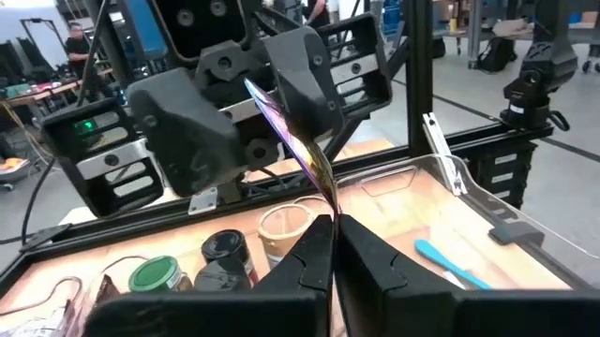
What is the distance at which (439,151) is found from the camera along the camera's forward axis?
512mm

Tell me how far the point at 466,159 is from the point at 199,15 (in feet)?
1.871

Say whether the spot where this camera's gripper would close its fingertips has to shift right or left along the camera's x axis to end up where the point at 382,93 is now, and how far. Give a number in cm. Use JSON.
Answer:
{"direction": "right", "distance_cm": 3.9}

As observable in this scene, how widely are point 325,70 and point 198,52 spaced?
7.0 centimetres

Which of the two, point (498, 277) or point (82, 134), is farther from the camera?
point (498, 277)

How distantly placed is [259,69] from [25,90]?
16.382 feet

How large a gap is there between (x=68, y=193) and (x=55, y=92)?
6.241 ft

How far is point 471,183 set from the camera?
0.481 metres

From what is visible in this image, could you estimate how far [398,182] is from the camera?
547 millimetres

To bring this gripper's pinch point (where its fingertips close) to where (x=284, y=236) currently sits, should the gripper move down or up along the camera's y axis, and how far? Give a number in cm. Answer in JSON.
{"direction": "down", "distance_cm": 4.3}

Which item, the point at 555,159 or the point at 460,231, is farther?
the point at 555,159

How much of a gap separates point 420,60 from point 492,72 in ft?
13.625

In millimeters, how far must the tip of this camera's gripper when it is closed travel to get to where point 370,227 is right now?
362

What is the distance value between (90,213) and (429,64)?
27.96 inches

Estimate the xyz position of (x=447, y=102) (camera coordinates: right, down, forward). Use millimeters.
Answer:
(1546, -737, 3218)

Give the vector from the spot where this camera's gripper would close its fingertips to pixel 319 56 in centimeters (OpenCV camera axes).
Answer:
(-0.2, -7.8, 4.5)

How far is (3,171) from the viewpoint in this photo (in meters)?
3.253

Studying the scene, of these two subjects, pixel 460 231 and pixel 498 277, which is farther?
pixel 460 231

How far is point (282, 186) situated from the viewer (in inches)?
22.11

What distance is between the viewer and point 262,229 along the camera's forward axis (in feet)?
0.991

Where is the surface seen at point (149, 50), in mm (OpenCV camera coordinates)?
(-383, -305, 754)

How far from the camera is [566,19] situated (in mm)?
509

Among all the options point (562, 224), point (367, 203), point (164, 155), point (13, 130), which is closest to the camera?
point (164, 155)

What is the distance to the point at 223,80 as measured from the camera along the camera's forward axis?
6.26 inches

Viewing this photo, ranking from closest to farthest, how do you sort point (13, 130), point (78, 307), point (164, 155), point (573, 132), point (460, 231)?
point (164, 155) < point (78, 307) < point (460, 231) < point (573, 132) < point (13, 130)

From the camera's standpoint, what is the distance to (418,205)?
47.7 cm

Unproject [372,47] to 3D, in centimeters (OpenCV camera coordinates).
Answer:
(4.1, -7.3, 17.8)
